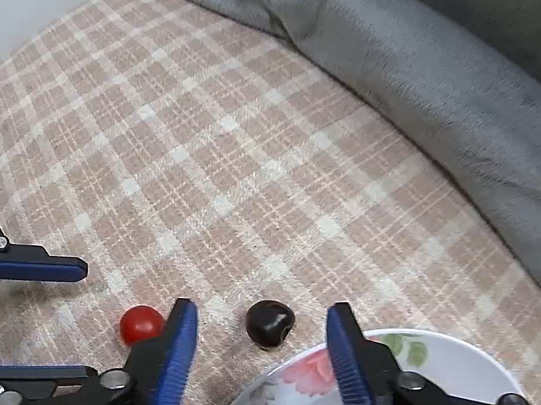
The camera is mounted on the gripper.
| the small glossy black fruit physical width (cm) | 2.3 |
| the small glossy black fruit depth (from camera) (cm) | 17.2 |
